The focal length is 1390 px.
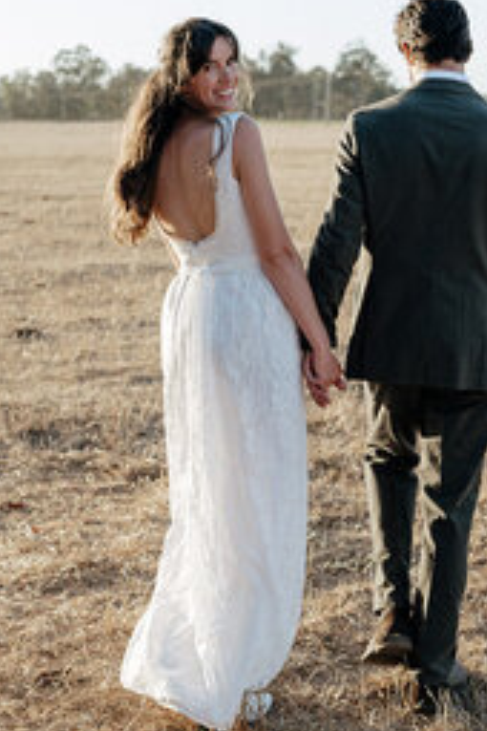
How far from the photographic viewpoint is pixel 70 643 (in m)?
5.88

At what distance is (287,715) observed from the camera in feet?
16.8

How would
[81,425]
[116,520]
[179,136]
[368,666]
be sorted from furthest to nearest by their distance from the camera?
[81,425]
[116,520]
[368,666]
[179,136]

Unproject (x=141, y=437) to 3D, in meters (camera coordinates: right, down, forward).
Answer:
(-0.67, 0.47, 9.29)

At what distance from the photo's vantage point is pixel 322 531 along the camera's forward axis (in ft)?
24.0

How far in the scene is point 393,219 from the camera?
4856 mm

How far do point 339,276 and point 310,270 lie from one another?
105 mm

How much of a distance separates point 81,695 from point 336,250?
194 centimetres

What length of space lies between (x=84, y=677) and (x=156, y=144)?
2.16 m

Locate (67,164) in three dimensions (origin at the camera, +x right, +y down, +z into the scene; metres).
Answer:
(-5.56, -6.36, 44.06)

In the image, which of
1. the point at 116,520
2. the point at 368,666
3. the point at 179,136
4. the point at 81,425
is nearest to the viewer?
the point at 179,136

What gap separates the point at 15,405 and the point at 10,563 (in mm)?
3390

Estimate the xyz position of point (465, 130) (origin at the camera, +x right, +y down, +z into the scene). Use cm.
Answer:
(77, -81, 474)

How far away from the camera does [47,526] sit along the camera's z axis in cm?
747

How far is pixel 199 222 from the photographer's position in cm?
471

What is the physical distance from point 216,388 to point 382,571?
1043mm

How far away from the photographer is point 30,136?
2785 inches

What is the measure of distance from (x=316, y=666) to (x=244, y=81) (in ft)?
7.62

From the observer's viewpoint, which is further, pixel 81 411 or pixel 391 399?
pixel 81 411

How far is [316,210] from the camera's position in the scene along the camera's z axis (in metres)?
27.0

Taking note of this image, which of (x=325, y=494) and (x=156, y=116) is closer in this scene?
(x=156, y=116)

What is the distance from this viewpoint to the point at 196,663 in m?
4.98

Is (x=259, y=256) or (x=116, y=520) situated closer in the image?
(x=259, y=256)
